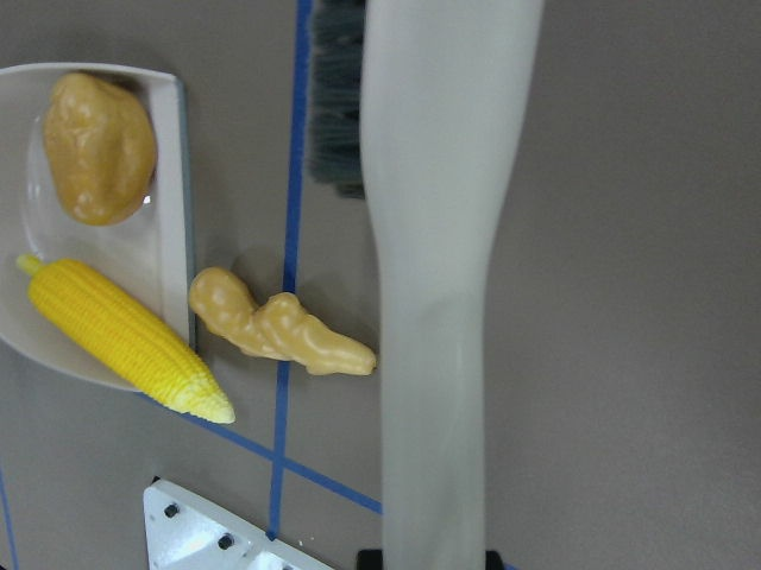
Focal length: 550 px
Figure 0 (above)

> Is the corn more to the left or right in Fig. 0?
left
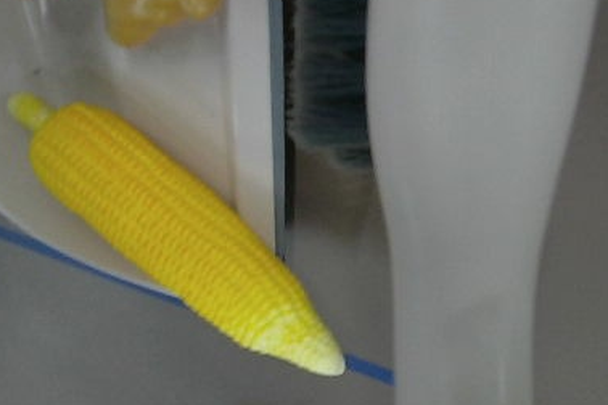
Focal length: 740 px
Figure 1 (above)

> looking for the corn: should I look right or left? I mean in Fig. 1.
left
